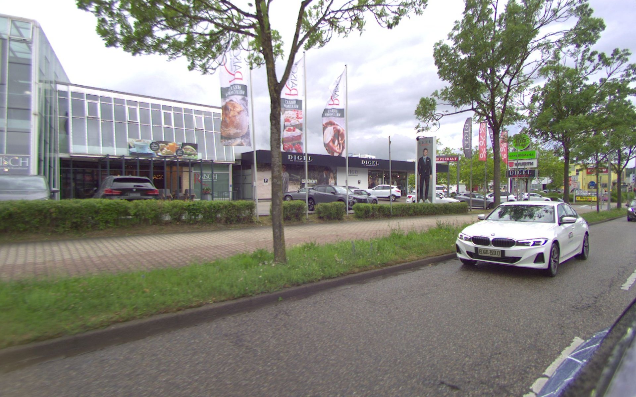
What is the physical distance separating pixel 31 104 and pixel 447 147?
64.8 metres

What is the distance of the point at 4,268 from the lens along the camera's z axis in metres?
5.57

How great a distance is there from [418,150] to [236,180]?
18.0m

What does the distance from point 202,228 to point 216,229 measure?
597 millimetres

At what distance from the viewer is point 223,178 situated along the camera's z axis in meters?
29.5

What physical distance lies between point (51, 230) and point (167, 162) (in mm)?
18845

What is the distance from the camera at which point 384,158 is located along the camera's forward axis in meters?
38.3

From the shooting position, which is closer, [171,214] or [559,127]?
[171,214]

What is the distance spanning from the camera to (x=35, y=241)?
26.3 feet

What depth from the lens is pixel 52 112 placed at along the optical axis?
70.0 ft

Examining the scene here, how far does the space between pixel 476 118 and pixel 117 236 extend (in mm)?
14816

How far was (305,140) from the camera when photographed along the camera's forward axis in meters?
14.2

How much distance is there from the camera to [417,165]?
23.4 meters

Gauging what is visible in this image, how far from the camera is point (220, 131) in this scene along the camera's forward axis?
12.2 meters

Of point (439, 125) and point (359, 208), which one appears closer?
point (439, 125)

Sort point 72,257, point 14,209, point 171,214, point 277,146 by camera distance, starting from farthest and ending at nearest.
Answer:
point 171,214 → point 14,209 → point 72,257 → point 277,146

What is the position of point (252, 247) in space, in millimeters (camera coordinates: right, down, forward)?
(-1517, 1275, 8206)

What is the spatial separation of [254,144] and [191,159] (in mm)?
14575

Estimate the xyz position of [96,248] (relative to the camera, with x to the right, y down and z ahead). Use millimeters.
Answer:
(-4878, 1169, 7377)

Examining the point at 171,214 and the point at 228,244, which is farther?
the point at 171,214

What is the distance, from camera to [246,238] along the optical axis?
958cm

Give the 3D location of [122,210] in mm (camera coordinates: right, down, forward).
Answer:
(-5719, 460, 9819)

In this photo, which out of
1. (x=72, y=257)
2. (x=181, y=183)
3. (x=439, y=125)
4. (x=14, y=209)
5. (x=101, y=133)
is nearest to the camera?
(x=72, y=257)
